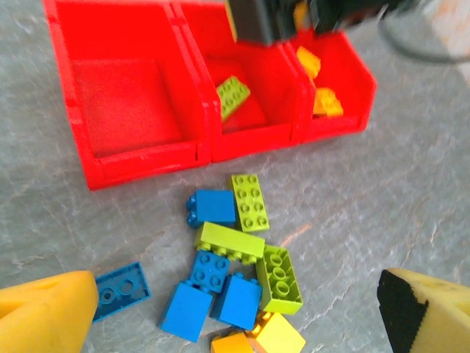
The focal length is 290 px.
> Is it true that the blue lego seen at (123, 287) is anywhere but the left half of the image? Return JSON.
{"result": "no"}
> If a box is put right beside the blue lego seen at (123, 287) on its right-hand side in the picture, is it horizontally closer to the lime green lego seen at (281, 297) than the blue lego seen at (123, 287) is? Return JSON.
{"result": "yes"}
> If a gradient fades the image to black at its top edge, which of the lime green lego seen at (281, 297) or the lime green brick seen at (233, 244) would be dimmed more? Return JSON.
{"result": "the lime green brick"}
